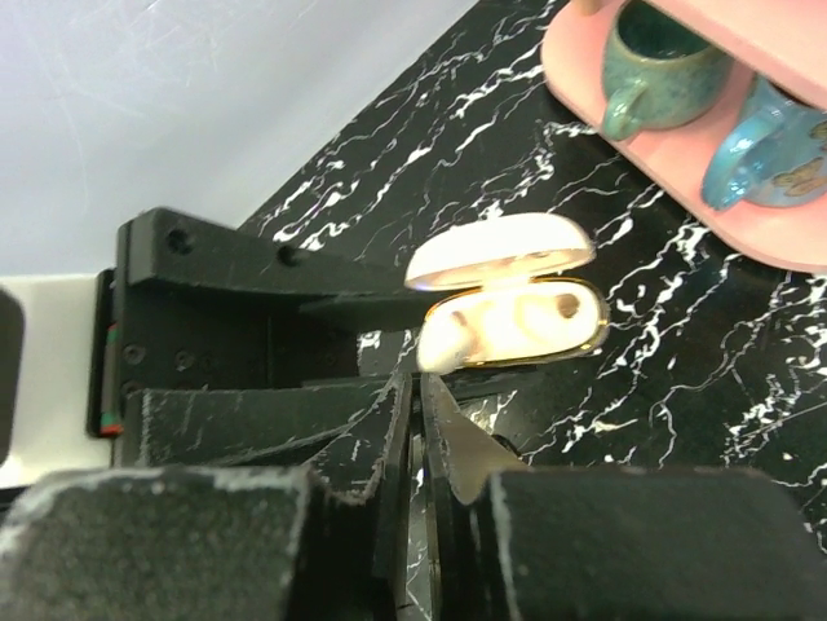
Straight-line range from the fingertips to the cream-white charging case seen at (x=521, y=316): 1.5 inches.
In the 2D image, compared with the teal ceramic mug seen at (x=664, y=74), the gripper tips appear lower.
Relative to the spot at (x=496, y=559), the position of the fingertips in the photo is higher.
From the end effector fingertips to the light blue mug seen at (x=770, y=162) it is 14.0 inches.
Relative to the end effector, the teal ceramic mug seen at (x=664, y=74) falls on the right.
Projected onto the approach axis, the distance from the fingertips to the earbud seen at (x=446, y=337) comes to 0.4 inches.
